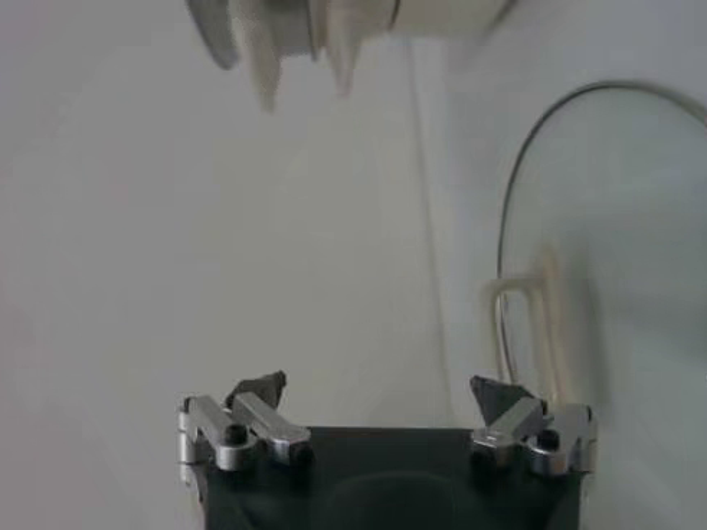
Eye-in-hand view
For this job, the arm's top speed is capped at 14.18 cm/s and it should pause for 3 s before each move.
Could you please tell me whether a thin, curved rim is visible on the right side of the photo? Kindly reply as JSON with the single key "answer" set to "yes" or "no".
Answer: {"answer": "yes"}
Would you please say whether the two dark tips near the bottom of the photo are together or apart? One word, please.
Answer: Apart
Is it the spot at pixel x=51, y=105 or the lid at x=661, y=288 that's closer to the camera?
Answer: The lid at x=661, y=288.
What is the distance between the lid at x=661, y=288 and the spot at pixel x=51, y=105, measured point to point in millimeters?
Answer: Around 764 millimetres.
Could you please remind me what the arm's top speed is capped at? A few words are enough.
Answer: 14.18 cm/s
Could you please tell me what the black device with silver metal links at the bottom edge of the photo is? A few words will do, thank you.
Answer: A robot gripper
